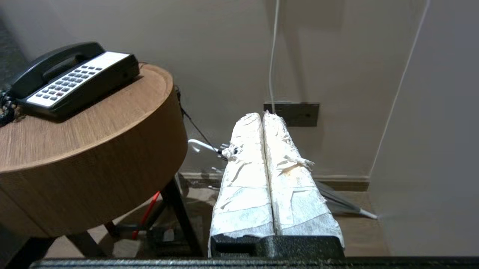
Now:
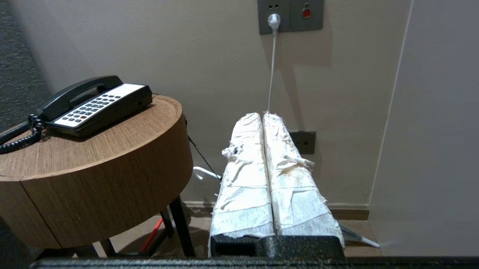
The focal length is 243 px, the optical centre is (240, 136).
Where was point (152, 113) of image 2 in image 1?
[140, 87]
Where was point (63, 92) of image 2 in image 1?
[33, 63]
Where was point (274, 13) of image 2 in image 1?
out of view
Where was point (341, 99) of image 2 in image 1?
[349, 69]
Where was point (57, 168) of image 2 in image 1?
[31, 157]
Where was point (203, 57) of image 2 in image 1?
[195, 19]
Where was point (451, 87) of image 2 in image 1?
out of view
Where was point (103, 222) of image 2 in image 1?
[92, 211]
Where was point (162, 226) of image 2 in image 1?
[160, 198]
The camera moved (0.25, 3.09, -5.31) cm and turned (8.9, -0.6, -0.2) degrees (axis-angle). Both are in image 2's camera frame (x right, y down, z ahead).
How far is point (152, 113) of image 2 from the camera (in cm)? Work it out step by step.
In image 1: (140, 87)
Lens distortion: small
Without the rotation = (140, 87) rotated by (-8.9, 0.6, 0.2) degrees = (145, 125)
Disparity in y = 125 − 113 = 12 px
Pixels from centre = 125 − 136 = -11 px
Depth = (focal length × move down − pixels from centre × move ahead) ÷ disparity = (243 × 3.09 − (-11) × (-5.31)) ÷ 12 = (750.87 − 58.41) ÷ 12 = 692.46 ÷ 12 = 57.7 cm
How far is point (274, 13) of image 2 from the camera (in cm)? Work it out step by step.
In image 1: out of view, so can't triangulate
Depth by eye ≈ 64.7 cm
